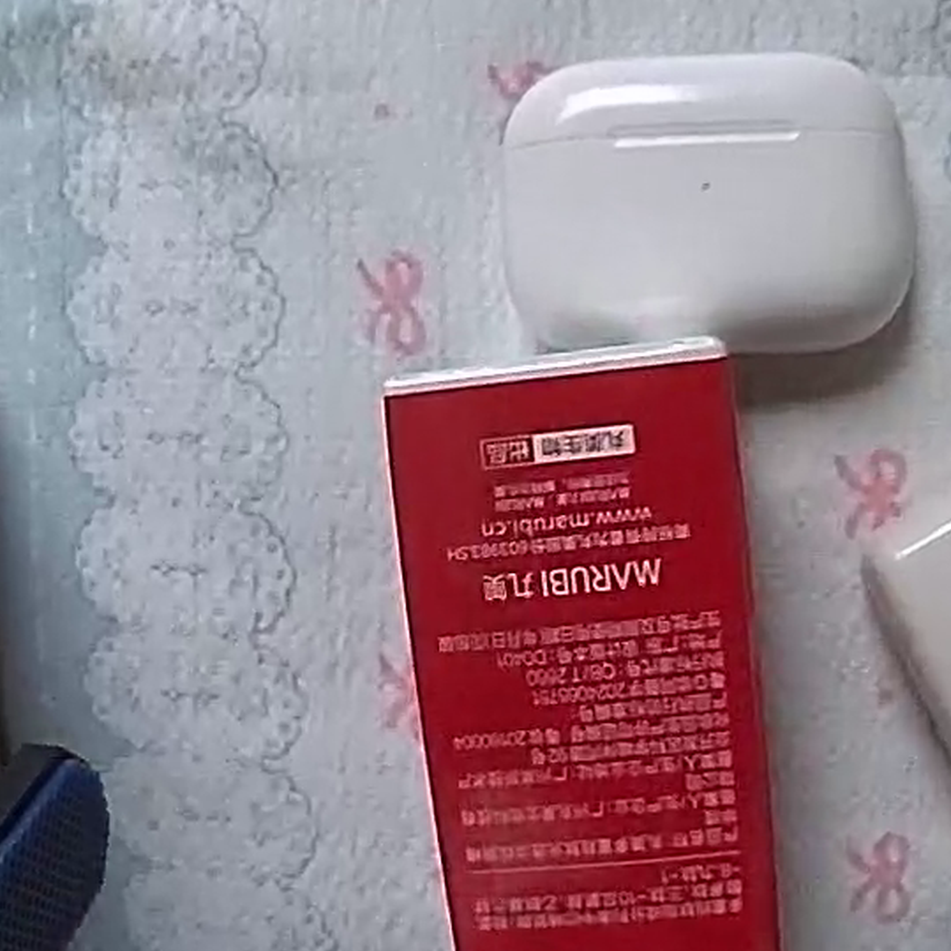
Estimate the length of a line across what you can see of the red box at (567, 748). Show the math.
Actual size ~ 3.9 cm
Edges: (428, 762), (763, 729)
Size in pixels = sqrt((763 - 428)**2 + (762 - 729)**2) = 337 px
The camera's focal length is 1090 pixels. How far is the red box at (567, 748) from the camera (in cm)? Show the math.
Depth = focal length * actual size / size in pixels = 1090 * 3.9 / 337 = 12.6 cm
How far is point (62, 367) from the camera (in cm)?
16.6
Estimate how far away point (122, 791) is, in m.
0.166
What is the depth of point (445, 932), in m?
0.162
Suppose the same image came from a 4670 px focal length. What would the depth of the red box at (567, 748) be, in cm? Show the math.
Depth = focal length * actual size / size in pixels = 4670 * 3.9 / 337 = 54.0 cm
